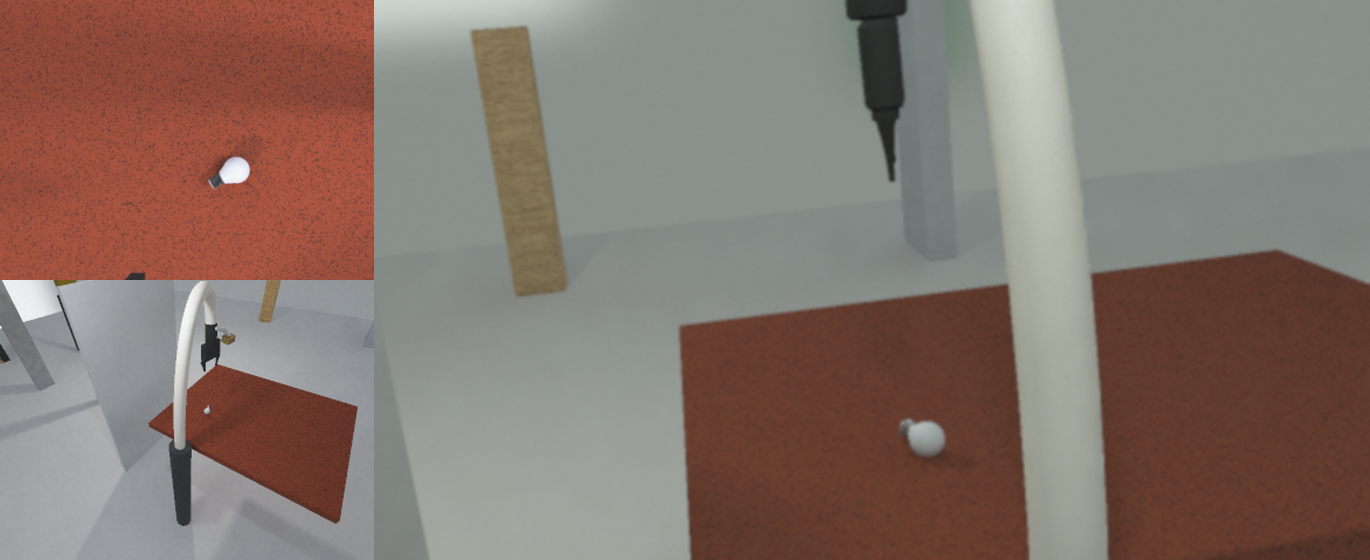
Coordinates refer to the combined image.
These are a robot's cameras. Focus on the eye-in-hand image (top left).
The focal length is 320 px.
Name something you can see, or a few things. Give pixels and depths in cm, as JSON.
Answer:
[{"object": "bulb", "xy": [231, 173], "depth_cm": 32.4}]

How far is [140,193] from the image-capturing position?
14.23 inches

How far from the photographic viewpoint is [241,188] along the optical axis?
35.1cm

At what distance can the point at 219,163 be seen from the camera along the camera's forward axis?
35.1 centimetres

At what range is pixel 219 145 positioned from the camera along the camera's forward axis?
13.76 inches

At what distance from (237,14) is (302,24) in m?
0.068

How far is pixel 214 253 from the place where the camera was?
0.359m

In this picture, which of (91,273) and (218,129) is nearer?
(218,129)

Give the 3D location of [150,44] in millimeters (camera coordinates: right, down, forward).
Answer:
(-39, -103, 349)

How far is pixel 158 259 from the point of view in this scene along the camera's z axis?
36.5 centimetres

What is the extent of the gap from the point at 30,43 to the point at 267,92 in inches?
10.42

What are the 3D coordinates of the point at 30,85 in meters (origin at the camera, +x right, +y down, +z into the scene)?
(-0.175, -0.061, 0.364)

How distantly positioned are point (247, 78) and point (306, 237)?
0.186 metres

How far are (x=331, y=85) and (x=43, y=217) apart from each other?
0.353 metres

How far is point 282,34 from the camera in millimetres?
335

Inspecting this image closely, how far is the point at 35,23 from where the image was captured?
14.11 inches
